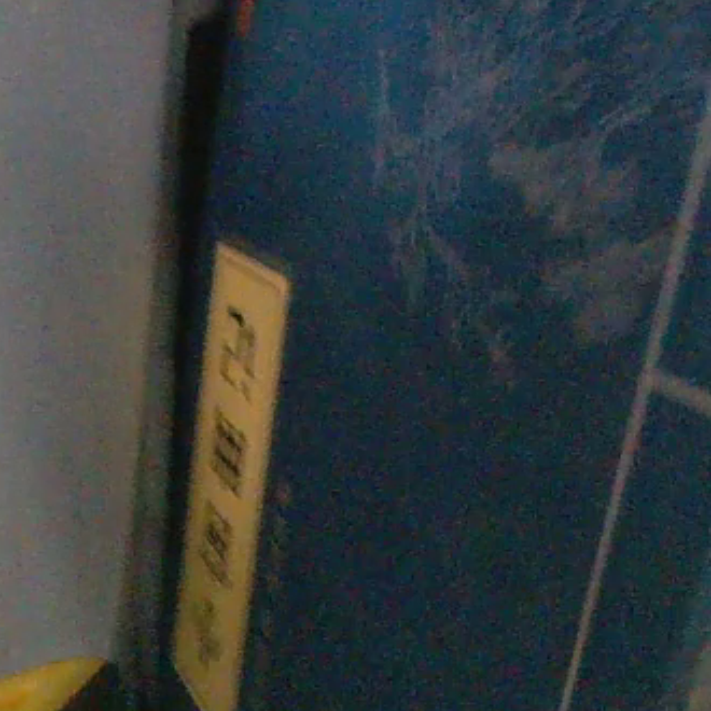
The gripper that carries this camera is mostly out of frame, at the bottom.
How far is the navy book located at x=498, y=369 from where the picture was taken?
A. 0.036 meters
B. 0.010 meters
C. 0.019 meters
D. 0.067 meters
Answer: D
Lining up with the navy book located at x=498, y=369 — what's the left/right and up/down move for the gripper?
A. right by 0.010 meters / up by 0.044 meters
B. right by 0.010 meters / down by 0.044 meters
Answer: A
